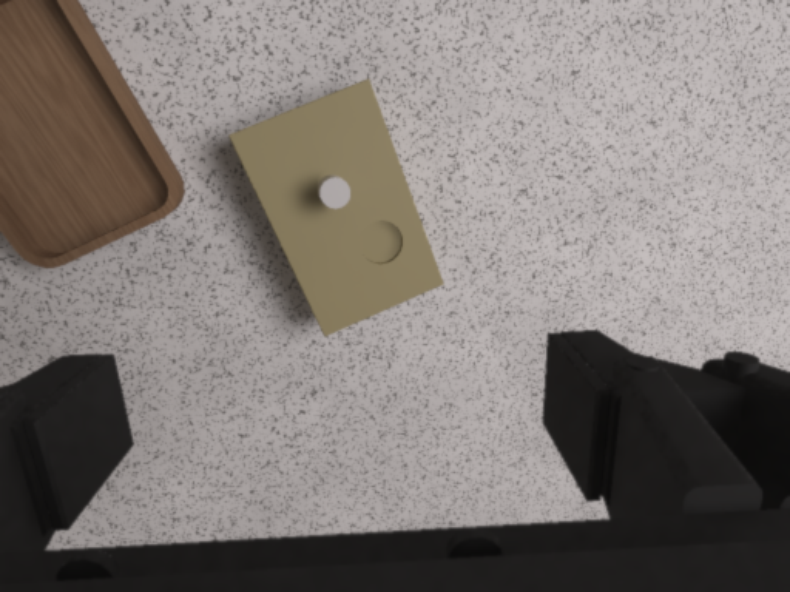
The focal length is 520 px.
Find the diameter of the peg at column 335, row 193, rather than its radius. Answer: 1.3 cm
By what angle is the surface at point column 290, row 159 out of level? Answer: 0 degrees
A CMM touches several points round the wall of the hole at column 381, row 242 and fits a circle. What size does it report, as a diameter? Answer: 2.1 cm
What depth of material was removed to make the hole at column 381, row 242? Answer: 0.3 cm
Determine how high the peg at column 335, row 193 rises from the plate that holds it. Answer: 1.6 cm
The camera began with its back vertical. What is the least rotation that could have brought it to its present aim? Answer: 69 degrees
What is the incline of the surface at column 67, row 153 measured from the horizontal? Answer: 0 degrees
